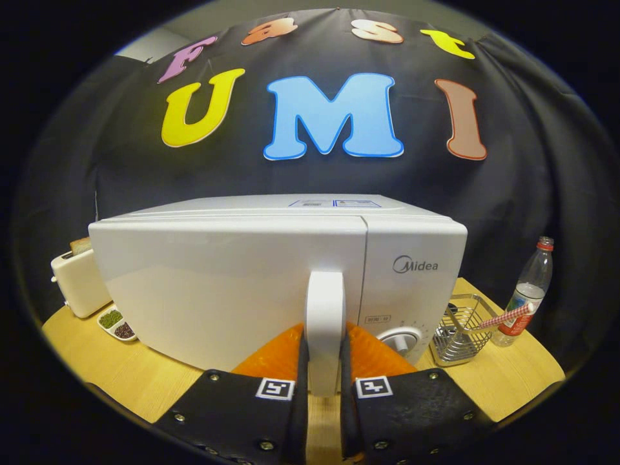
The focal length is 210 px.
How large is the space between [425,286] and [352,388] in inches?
3.34

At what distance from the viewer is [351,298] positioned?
12.1 centimetres

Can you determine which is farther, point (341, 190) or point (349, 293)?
point (341, 190)

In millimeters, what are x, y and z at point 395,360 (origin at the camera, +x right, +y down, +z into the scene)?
(40, 71, 78)

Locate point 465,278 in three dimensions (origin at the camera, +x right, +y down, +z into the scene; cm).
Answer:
(43.4, 14.3, 46.5)

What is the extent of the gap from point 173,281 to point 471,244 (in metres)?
0.613

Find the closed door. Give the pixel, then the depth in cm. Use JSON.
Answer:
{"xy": [228, 284], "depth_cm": 12.5}

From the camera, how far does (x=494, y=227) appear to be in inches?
16.18

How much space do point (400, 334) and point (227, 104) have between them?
0.677m

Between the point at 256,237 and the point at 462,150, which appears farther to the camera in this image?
the point at 462,150

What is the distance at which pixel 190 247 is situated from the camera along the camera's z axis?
0.398 ft

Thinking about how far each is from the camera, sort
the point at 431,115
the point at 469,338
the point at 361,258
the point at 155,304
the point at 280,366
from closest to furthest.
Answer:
the point at 280,366
the point at 361,258
the point at 155,304
the point at 469,338
the point at 431,115

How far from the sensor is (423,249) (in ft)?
0.355

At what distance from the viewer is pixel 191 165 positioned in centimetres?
51.1

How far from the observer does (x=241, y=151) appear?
19.65 inches

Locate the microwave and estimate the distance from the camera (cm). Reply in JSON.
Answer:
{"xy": [409, 258], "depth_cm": 11.0}

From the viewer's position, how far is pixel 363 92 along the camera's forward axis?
16.37 inches

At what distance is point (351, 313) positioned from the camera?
0.124 metres

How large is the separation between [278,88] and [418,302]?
0.619 metres

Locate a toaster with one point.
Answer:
(77,278)
